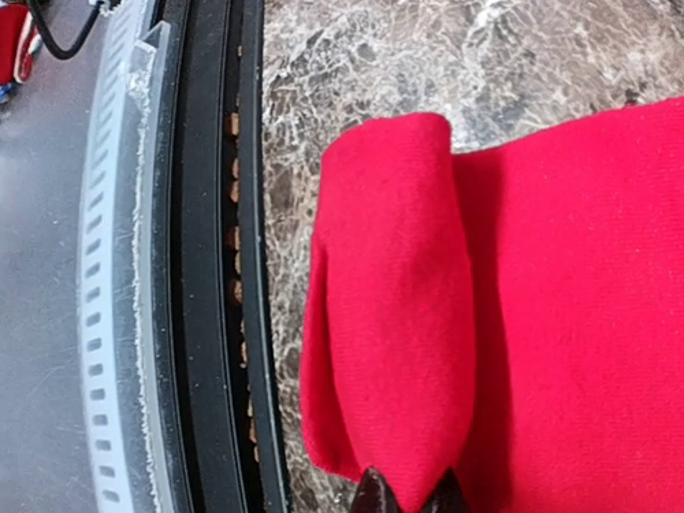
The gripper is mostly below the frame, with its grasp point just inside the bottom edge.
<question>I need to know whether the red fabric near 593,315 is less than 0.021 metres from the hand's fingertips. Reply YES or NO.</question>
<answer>NO</answer>
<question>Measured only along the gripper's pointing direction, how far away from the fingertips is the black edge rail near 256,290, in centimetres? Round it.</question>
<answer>6 centimetres</answer>
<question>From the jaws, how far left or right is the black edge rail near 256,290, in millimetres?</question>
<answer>43 millimetres to the left</answer>
